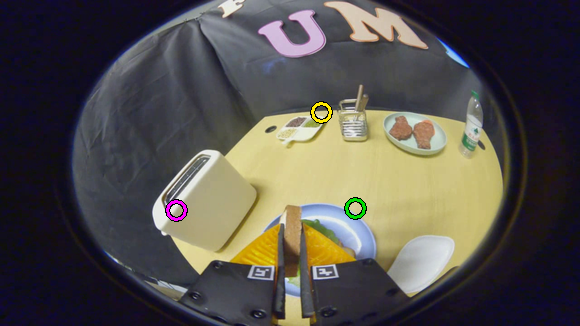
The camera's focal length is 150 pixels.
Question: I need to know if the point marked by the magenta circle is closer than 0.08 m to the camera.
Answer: nope

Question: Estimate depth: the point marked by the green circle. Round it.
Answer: 0.26 m

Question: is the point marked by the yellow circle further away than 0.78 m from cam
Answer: nope

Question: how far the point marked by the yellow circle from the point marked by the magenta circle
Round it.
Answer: 0.61 m

